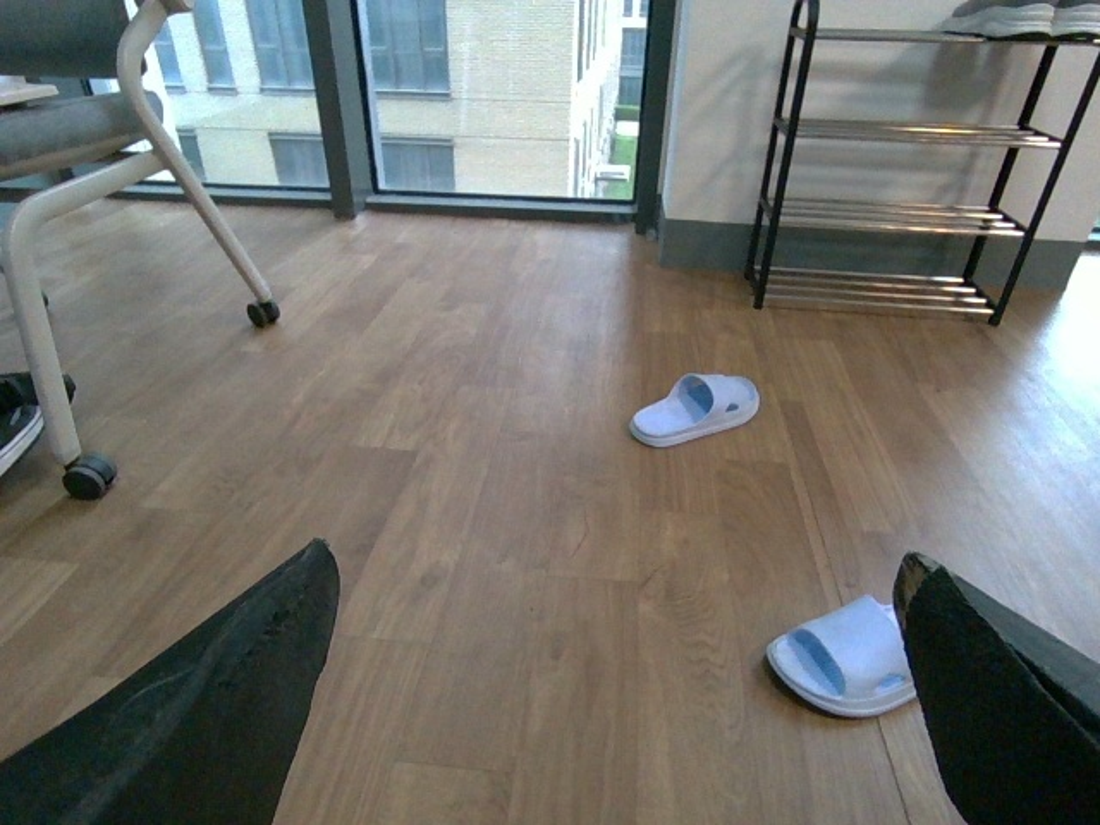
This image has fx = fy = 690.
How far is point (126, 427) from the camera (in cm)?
105.2
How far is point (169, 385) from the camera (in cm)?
116.2
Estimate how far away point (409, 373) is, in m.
1.191
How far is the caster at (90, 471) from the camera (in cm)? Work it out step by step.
Actual size ≈ 6.0 cm
Opposite edges: (90, 454), (90, 499)
Size in the image = 499 − 454 = 45 px
Distance = focal length × actual size / size in the image = 690 × 6.0 / 45 = 92.0 cm
